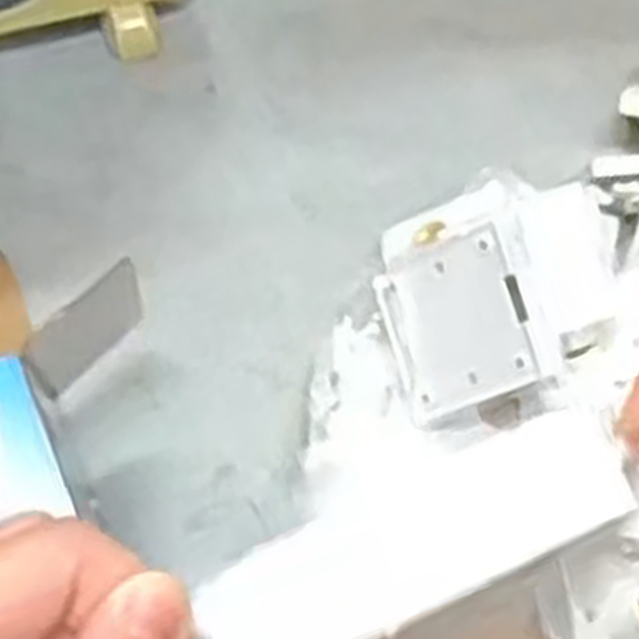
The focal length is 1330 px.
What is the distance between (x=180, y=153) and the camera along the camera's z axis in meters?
0.914

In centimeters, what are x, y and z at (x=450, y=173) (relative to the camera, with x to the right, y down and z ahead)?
(9.0, -9.9, 91.5)

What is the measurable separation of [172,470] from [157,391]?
0.056 metres

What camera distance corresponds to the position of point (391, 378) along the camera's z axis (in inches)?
28.40

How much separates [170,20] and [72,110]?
4.10 inches

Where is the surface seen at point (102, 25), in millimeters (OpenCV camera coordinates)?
(-149, -204, 969)

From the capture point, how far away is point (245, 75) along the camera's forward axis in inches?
37.45

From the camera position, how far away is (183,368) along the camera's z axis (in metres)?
0.808

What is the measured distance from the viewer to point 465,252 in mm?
665

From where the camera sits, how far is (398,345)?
0.699 m

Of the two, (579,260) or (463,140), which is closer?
(579,260)

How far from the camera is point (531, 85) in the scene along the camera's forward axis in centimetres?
96.6

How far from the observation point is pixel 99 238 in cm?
86.8

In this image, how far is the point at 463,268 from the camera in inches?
26.20

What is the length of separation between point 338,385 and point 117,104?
0.313 meters

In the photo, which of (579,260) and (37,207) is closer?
(579,260)

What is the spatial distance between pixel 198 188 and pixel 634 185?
28.7 cm

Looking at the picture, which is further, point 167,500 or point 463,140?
point 463,140

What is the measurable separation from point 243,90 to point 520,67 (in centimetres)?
20.2

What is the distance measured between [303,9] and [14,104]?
0.216 meters

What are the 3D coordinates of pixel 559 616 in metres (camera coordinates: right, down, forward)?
(0.118, 0.146, 0.636)
